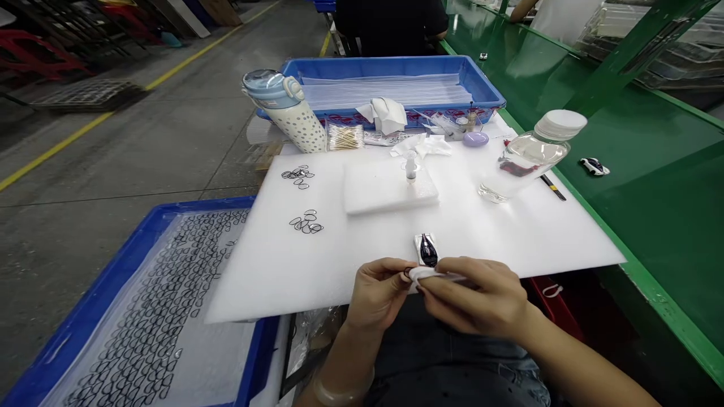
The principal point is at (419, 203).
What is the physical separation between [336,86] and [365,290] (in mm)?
751

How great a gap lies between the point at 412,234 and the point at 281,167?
0.327 meters

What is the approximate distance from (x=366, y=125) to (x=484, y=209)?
38.6 cm

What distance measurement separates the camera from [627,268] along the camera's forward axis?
11.97 inches

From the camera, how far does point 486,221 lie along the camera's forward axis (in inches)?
12.07

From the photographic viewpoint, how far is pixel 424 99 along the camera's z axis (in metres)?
0.546

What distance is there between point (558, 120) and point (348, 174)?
29.5cm

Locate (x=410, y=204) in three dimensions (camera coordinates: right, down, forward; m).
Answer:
(-0.015, 0.002, 0.288)

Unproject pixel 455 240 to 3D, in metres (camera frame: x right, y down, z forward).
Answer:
(0.056, 0.079, 0.288)

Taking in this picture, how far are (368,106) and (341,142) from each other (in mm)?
114

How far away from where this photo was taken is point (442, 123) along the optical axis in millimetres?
408

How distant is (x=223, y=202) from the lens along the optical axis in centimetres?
51.5

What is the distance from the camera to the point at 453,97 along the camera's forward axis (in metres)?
0.551

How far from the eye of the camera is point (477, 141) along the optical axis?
1.328 ft

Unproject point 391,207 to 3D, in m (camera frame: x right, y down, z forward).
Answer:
(-0.047, 0.008, 0.284)

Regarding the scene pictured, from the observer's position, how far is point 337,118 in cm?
40.0

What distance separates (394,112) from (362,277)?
40.7 centimetres

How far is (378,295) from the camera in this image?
0.183 meters
